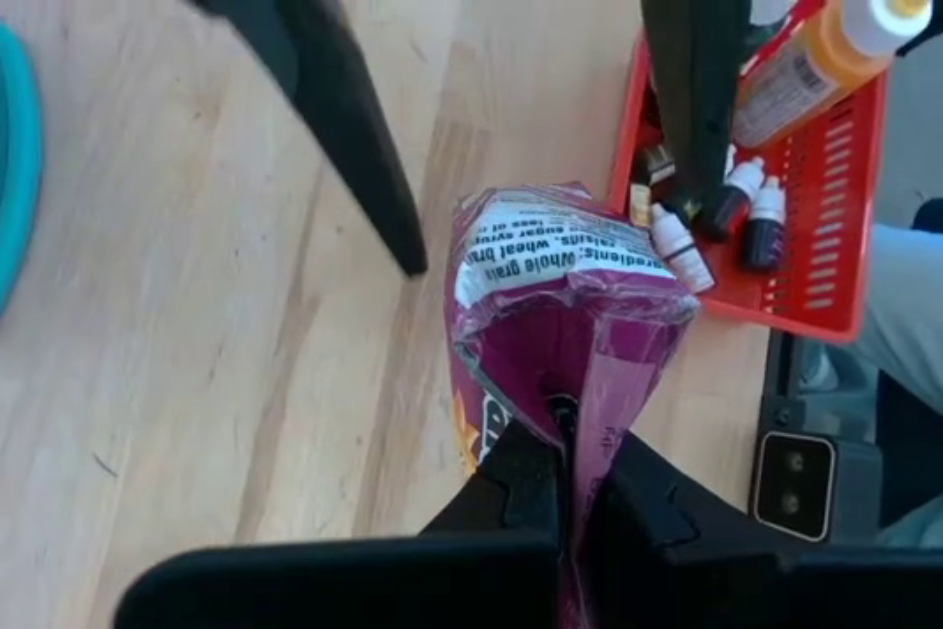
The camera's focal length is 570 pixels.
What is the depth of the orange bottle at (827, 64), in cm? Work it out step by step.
Real size ≈ 3.2 cm
Edge pixels: (797, 32), (851, 90)
Apparent size = √((851 − 797)² + (90 − 32)²) = 79 px
Distance from the camera = focal length × real size ÷ apparent size = 570 × 3.2 ÷ 79 = 23.1 cm
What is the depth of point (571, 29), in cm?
28.8
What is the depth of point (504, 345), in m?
0.090
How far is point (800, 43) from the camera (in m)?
0.231
